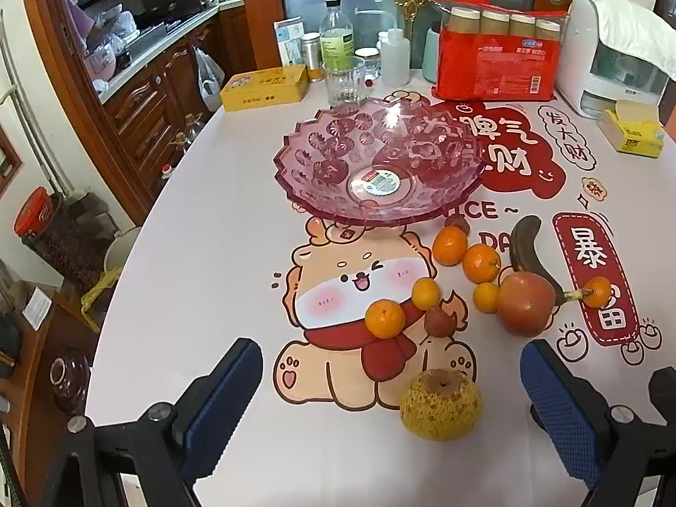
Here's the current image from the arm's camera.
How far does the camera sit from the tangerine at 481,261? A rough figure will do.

approx. 36 centimetres

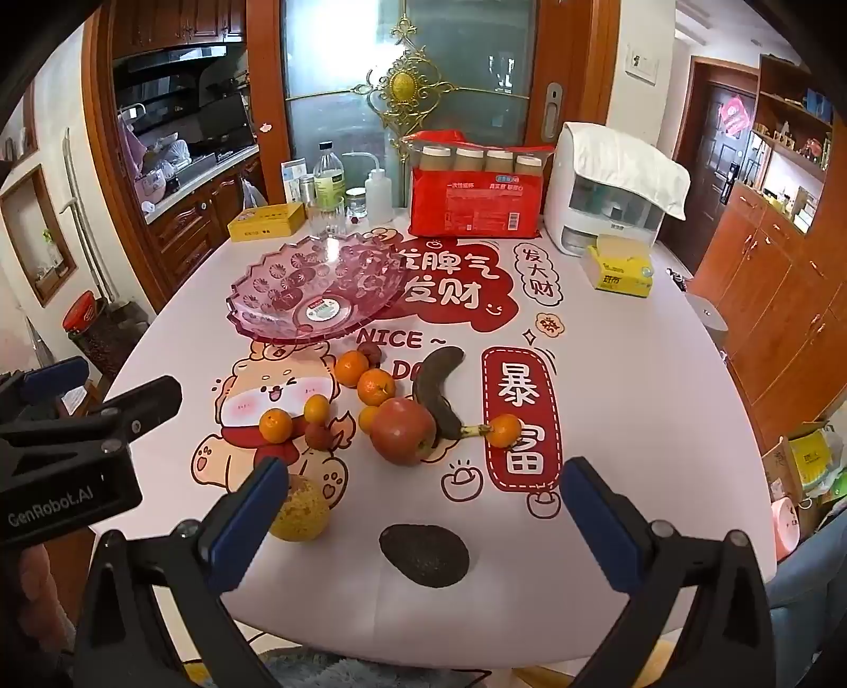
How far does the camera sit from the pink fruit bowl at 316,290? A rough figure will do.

approx. 52 centimetres

